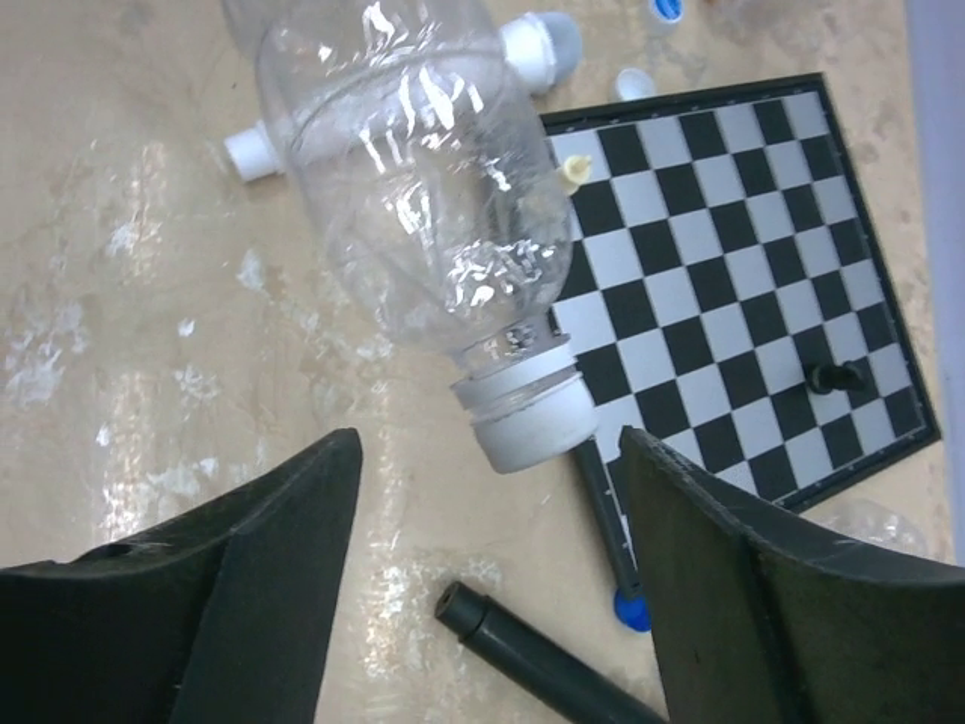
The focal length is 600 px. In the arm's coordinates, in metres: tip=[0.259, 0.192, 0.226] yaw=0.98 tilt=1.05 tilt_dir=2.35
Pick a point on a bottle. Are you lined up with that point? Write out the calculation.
Bottle: pixel (403, 128)
Where the gripper would land if it went straight down: (488, 442)
Offset right in the picture ≈ -0.028 m
Offset up in the picture ≈ 0.067 m
Picture right, in the arm's axes = (cos(yaw), sin(yaw)) = (cos(0.98), sin(0.98)) = (0.557, 0.830)
Picture up, in the arm's axes = (-sin(yaw), cos(yaw)) = (-0.830, 0.557)
Move = offset right · picture right + offset up · picture up = -0.028 · (0.557, 0.830) + 0.067 · (-0.830, 0.557) = (-0.071, 0.014) m
New position = tip + move = (0.259, 0.192) + (-0.071, 0.014) = (0.188, 0.206) m
Distance to move = √((-0.071)² + 0.014²) = 0.072 m
Lined up (within 0.02 m)? 0.072 ≥ 0.02, so no
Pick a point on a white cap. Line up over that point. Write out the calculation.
White cap: pixel (252, 154)
Where the gripper would land if it went straight down: (488, 442)
Offset right in the picture ≈ -0.074 m
Offset up in the picture ≈ 0.159 m
Picture right, in the arm's axes = (cos(yaw), sin(yaw)) = (cos(0.98), sin(0.98)) = (0.557, 0.830)
Picture up, in the arm's axes = (-sin(yaw), cos(yaw)) = (-0.830, 0.557)
Move = offset right · picture right + offset up · picture up = -0.074 · (0.557, 0.830) + 0.159 · (-0.830, 0.557) = (-0.173, 0.027) m
New position = tip + move = (0.259, 0.192) + (-0.173, 0.027) = (0.086, 0.219) m
Distance to move = √((-0.173)² + 0.027²) = 0.175 m
Lined up before moving (within 0.02 m)? 0.175 ≥ 0.02, so no
